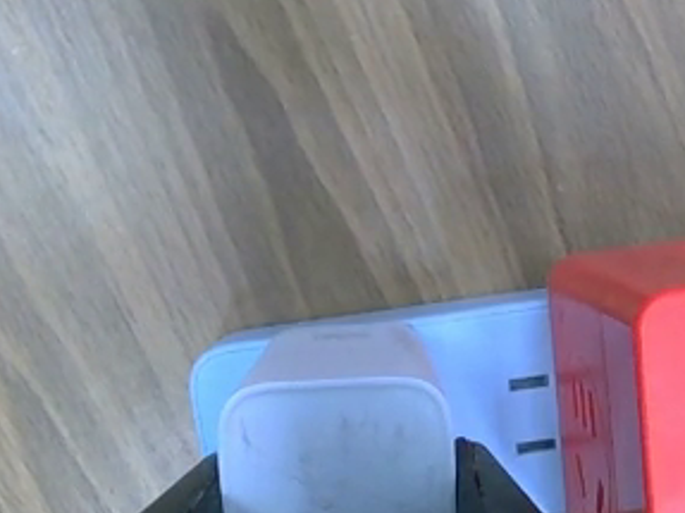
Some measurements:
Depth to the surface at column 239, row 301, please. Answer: 20.4 cm
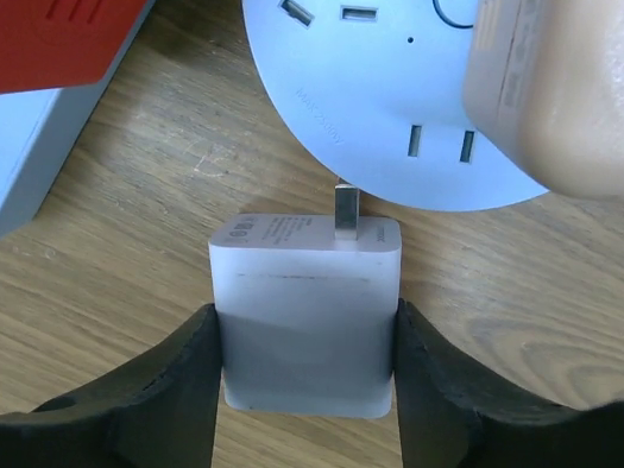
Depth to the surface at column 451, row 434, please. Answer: 7.4 cm
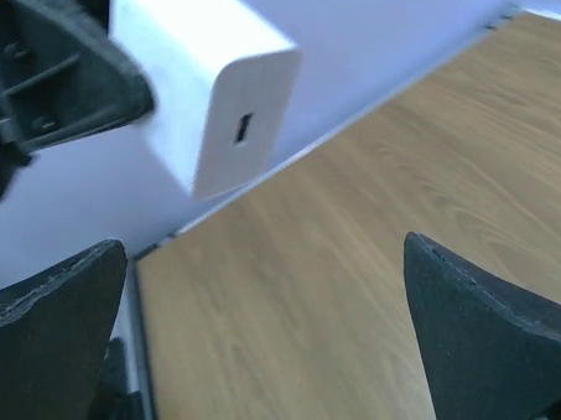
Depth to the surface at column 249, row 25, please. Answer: 13.7 cm
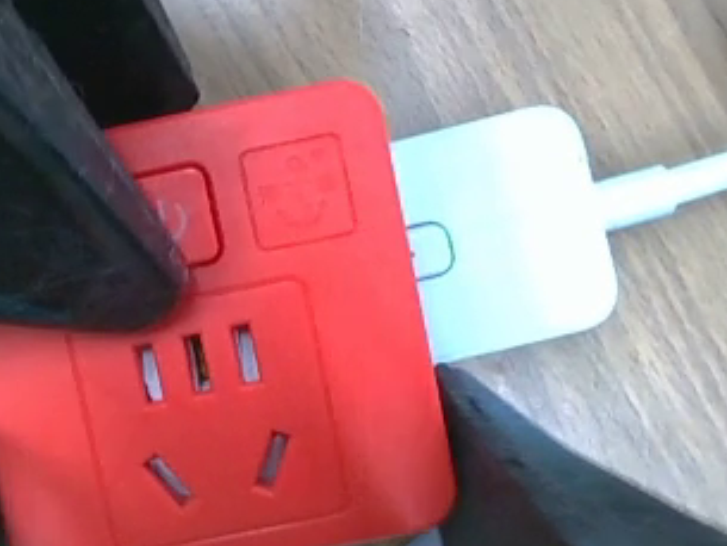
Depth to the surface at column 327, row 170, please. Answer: 11.9 cm
